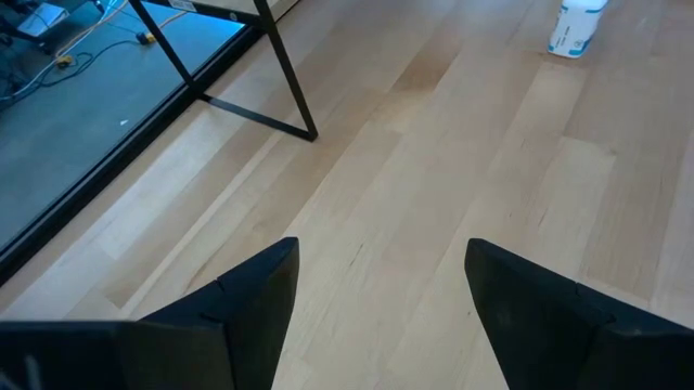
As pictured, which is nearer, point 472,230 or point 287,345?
point 287,345

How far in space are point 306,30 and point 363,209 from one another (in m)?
0.324

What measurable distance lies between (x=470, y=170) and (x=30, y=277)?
463mm

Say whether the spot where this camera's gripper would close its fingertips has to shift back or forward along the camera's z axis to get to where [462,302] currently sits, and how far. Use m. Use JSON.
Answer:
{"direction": "forward", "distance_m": 0.162}

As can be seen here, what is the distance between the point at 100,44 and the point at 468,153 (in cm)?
297.4

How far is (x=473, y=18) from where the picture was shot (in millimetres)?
459

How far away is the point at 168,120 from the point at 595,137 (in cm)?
48.7

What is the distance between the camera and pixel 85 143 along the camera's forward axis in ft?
6.038

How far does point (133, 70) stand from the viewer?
2117 millimetres

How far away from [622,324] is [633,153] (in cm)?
33.7

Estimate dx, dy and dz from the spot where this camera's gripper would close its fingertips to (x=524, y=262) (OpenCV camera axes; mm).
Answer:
(32, -3, -25)

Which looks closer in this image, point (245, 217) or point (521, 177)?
point (521, 177)

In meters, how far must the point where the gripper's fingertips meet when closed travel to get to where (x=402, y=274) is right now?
0.192

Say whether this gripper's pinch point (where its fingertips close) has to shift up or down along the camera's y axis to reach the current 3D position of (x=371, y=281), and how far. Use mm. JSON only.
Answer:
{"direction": "down", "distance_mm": 51}

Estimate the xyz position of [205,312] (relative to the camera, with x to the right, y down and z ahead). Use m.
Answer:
(-0.026, 0.021, 0.064)

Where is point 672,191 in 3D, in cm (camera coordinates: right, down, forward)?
(26.8, -0.6, 28.8)

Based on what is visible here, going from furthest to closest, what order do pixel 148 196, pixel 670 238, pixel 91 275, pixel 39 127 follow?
pixel 39 127
pixel 148 196
pixel 91 275
pixel 670 238

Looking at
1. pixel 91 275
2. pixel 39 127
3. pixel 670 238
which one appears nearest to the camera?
pixel 670 238

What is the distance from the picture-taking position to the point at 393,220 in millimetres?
322

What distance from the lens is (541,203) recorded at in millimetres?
304

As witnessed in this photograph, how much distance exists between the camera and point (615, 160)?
31.2 cm

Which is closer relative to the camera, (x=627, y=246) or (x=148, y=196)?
(x=627, y=246)

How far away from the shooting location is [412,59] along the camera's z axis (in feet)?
1.435

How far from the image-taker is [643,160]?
0.307m

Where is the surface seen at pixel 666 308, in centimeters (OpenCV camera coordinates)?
(22.2, 7.8, 24.4)

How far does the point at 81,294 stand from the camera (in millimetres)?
341

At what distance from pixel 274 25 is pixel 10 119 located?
2776mm
